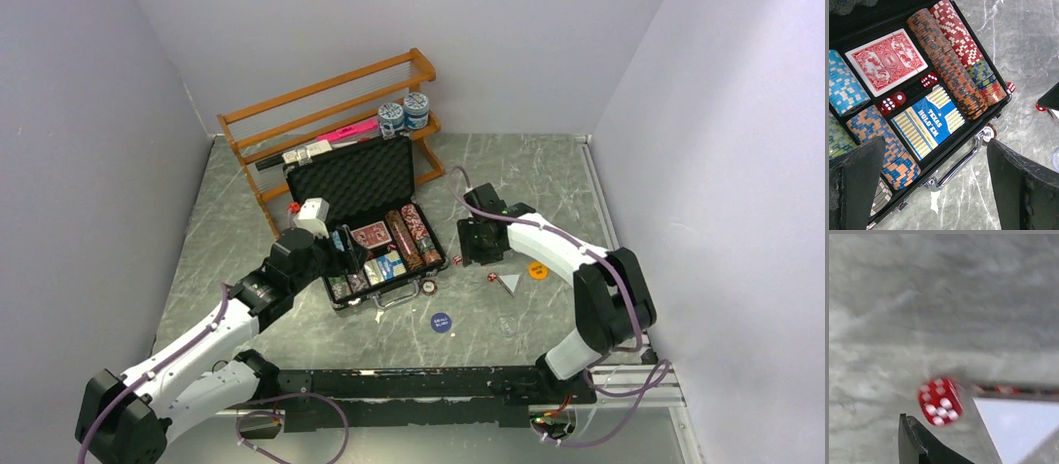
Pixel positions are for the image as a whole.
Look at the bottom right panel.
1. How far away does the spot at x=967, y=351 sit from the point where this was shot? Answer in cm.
18.9
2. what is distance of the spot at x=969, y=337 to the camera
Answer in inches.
7.3
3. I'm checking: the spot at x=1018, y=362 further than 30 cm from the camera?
No.
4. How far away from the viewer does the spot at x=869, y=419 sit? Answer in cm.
20.0
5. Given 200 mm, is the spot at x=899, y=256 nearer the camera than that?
Yes.
